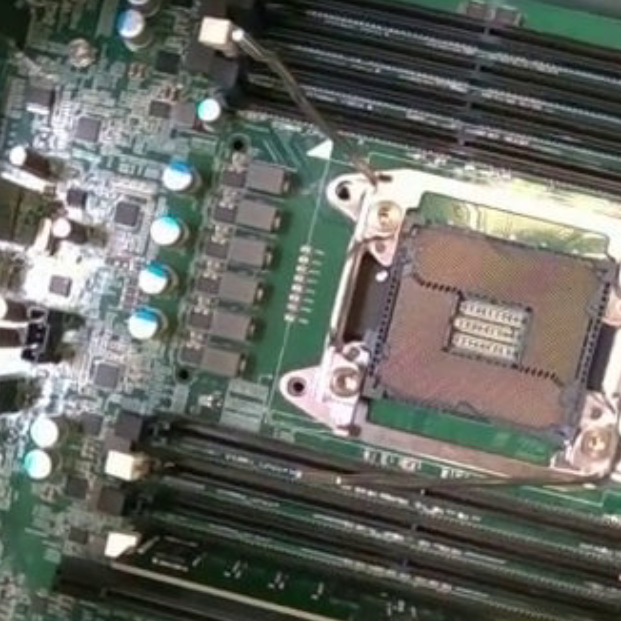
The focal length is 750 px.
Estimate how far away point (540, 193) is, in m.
0.207
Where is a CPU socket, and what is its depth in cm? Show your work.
Position in the image: (471, 317)
Edge pixels: (457, 466), (525, 186)
Apparent span = √((525 - 457)² + (466 - 186)²) = 288 px
Physical span ≈ 8.0 cm
Depth = focal length × physical span / apparent span = 750 × 8.0 / 288 = 20.8 cm
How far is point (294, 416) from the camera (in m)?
0.213
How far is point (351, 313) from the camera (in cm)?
21.0
